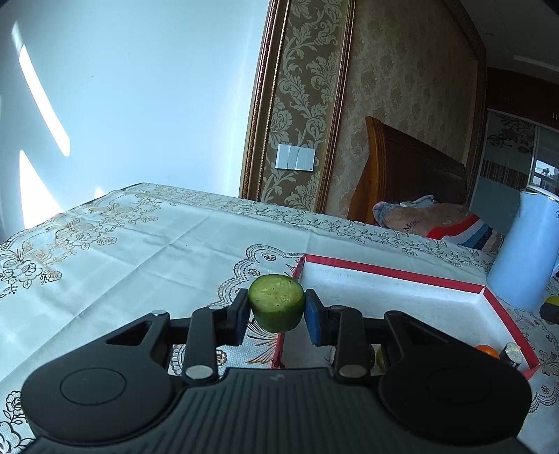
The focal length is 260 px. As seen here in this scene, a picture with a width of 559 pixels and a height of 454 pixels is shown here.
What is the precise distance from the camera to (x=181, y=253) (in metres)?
0.363

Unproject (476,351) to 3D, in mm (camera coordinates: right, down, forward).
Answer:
(61, 36, 56)

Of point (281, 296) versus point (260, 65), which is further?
point (260, 65)

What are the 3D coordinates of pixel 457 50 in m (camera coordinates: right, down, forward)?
(1.648, -1.655, 1.502)

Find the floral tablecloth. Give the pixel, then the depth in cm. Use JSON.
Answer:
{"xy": [122, 251], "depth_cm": 33.0}

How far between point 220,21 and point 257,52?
0.580 feet

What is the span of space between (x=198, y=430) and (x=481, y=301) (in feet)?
1.477

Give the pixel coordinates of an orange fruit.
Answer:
(487, 351)

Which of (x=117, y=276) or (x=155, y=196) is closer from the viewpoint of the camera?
(x=117, y=276)

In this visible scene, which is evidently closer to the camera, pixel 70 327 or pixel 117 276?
pixel 70 327

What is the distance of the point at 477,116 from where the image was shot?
2053mm

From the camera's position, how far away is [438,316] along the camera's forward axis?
0.294 metres

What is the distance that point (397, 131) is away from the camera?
1.279 m

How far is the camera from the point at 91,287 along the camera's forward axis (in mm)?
247

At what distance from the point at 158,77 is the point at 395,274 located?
2.692 feet

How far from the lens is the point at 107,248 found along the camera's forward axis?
0.329 m

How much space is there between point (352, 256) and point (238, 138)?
23.19 inches

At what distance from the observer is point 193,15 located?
0.599 m

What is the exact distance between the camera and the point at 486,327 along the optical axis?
0.903 ft

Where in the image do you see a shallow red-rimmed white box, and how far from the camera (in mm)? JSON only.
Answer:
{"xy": [391, 271], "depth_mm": 339}
